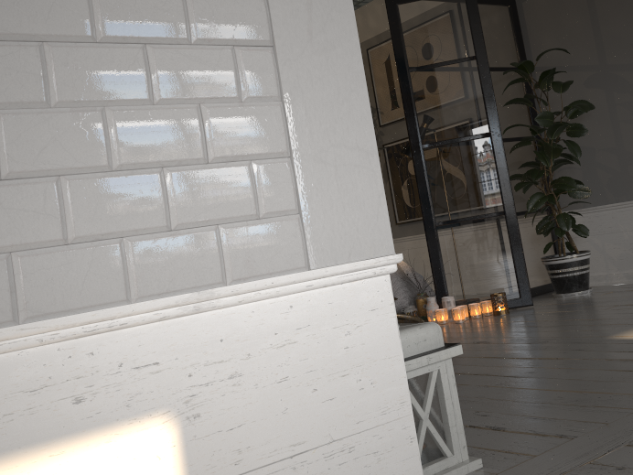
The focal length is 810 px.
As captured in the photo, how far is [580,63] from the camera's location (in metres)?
6.00

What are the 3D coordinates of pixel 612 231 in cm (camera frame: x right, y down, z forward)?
(222, -4, 600)

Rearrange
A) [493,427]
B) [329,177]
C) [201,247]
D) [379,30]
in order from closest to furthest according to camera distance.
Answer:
[201,247], [329,177], [493,427], [379,30]

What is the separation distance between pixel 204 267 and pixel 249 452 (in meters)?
0.36

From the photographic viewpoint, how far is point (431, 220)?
5622mm

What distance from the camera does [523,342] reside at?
409 cm

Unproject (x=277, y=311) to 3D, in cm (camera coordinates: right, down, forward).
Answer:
(-8, 15, 166)

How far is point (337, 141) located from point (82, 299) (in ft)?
2.09

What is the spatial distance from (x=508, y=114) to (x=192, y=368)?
5.13 meters

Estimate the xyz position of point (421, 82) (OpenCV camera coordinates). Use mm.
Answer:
(740, -1091, 5624)

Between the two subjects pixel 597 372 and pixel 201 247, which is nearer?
pixel 201 247

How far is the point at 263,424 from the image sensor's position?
1624mm

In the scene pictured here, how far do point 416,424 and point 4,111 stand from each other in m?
1.28

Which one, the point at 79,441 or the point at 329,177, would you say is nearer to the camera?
the point at 79,441

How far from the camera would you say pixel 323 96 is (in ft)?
5.75

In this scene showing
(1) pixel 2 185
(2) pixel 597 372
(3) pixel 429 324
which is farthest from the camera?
(2) pixel 597 372

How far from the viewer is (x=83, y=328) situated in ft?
4.70

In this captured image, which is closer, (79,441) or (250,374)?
(79,441)

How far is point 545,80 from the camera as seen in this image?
18.6 feet

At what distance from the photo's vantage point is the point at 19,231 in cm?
138

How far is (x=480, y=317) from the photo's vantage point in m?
5.40

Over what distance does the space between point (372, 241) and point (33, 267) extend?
718 millimetres

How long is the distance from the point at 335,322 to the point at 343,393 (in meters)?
0.15
